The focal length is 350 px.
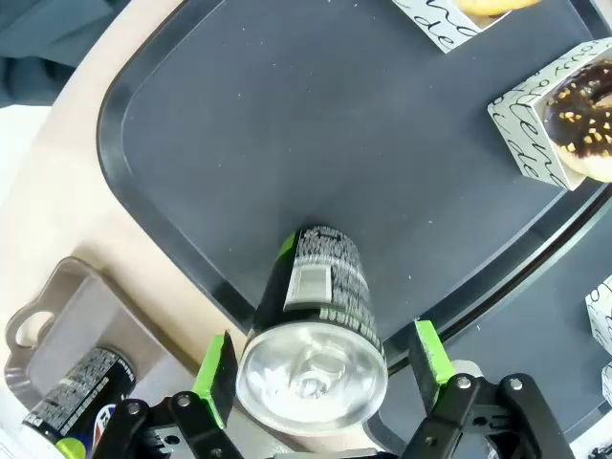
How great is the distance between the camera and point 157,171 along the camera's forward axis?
0.679ft

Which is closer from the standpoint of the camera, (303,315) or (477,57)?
(303,315)

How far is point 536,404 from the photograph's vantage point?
0.072 meters

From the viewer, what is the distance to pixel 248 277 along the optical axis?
22.6cm

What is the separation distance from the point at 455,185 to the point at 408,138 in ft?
0.136

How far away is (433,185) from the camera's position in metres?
0.198

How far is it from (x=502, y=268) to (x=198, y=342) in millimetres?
228

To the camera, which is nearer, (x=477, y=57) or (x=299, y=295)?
(x=299, y=295)

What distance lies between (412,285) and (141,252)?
189 mm

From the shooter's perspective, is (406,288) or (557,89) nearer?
(557,89)

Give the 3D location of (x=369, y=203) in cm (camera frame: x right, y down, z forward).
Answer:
(3.8, -1.9, 20.4)

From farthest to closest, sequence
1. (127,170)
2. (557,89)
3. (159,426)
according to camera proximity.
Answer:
(127,170) > (557,89) > (159,426)

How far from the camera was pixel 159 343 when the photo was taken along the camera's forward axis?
9.40 inches

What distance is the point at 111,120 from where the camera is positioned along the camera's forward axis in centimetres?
19.7

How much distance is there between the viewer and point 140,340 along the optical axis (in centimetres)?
25.0

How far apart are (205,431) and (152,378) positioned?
0.222 m

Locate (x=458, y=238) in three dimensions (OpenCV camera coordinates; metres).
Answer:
(0.097, 0.003, 0.207)

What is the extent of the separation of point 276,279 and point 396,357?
136 millimetres

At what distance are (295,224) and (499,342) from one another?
180 mm

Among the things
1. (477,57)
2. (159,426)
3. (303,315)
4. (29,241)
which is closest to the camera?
(159,426)

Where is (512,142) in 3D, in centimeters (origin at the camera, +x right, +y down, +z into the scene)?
(12.2, -5.5, 17.5)

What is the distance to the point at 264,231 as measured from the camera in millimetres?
215

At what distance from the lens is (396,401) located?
0.251 metres
